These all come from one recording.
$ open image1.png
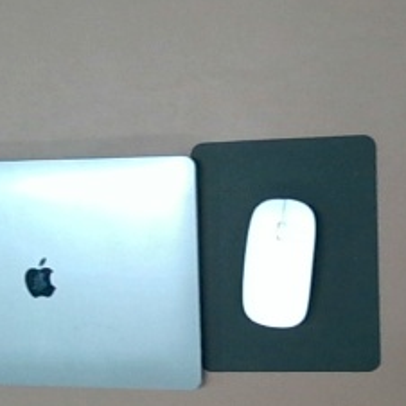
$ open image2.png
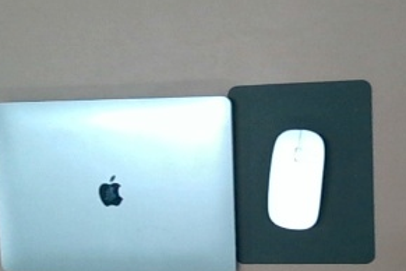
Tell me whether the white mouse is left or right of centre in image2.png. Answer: Right.
